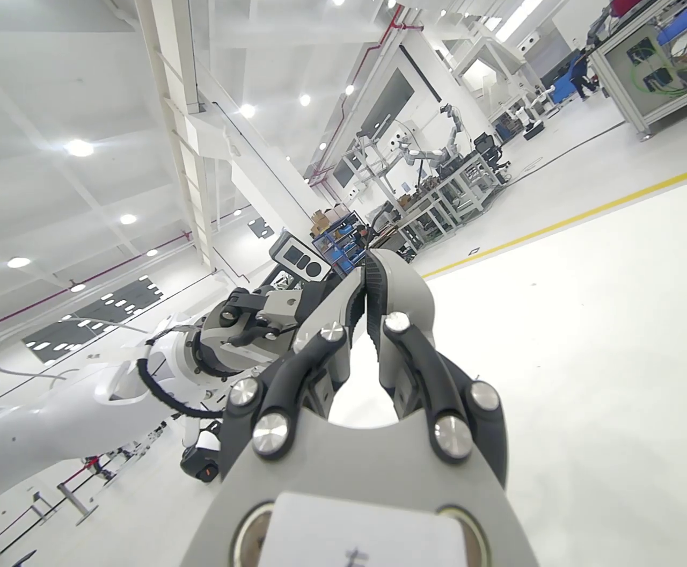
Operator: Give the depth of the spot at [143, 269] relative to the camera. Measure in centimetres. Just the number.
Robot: 640.0
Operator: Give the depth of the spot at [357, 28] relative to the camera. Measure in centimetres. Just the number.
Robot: 516.1
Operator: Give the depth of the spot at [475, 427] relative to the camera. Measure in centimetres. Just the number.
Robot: 6.2
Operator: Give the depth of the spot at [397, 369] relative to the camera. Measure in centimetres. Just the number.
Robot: 8.4
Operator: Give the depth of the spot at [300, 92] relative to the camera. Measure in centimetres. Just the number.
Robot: 593.4
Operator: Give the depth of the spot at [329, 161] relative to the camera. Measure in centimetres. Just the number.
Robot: 720.6
